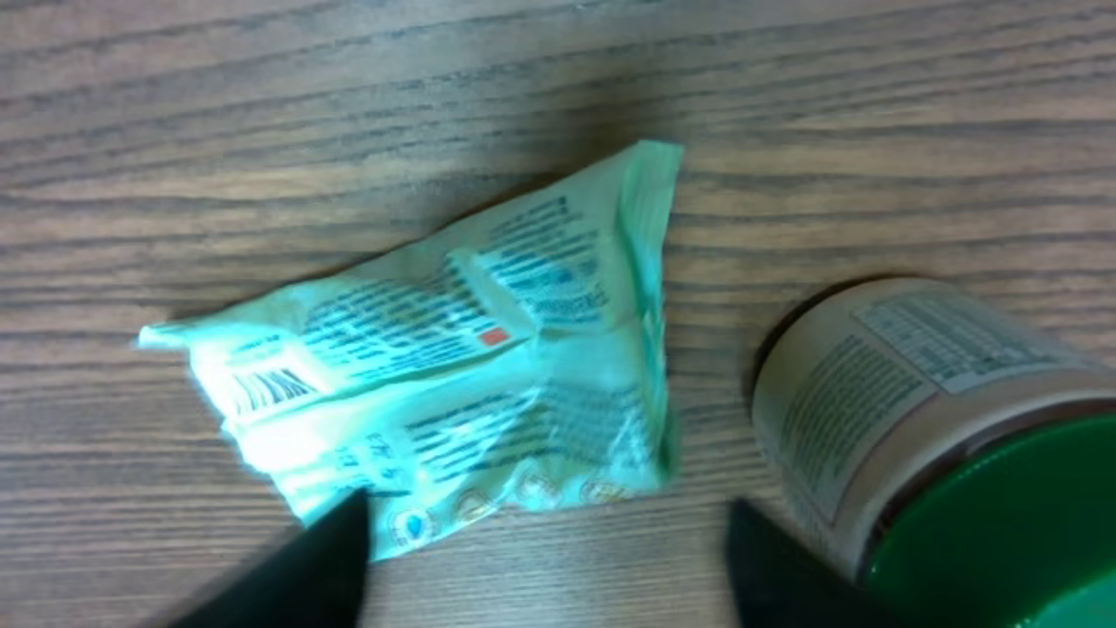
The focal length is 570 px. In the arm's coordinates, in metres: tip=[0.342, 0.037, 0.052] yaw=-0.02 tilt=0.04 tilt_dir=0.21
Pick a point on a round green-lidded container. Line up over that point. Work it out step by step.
Round green-lidded container: at (994, 557)
Spot straight below the gripper: (547, 416)
Offset right in the image ≈ 0.061 m
Offset up in the image ≈ 0.008 m (measured parallel to the ground, though from here the point appears below the landing spot)
Image right, in the arm's axes = (cos(yaw), sin(yaw)) = (cos(-0.02), sin(-0.02)) = (1.000, -0.020)
Image up, in the arm's axes = (-sin(yaw), cos(yaw)) = (0.020, 1.000)
Move = offset right · image right + offset up · image up = 0.061 · (1.000, -0.020) + 0.008 · (0.020, 1.000) = (0.061, 0.007) m
New position = tip + move = (0.342, 0.037) + (0.061, 0.007) = (0.403, 0.044) m
Distance to move = √(0.061² + 0.007²) = 0.061 m
Lined up before moving (within 0.02 m)? 0.061 ≥ 0.02, so no
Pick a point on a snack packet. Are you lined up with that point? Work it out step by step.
Snack packet: at (440, 377)
Spot straight below the gripper: (547, 416)
Offset right in the image ≈ -0.024 m
Offset up in the image ≈ 0.007 m
Image right, in the arm's axes = (cos(yaw), sin(yaw)) = (cos(-0.02), sin(-0.02)) = (1.000, -0.020)
Image up, in the arm's axes = (-sin(yaw), cos(yaw)) = (0.020, 1.000)
Move = offset right · image right + offset up · image up = -0.024 · (1.000, -0.020) + 0.007 · (0.020, 1.000) = (-0.024, 0.007) m
New position = tip + move = (0.342, 0.037) + (-0.024, 0.007) = (0.318, 0.044) m
Distance to move = √((-0.024)² + 0.007²) = 0.025 m
Lined up (within 0.02 m)? 0.025 ≥ 0.02, so no
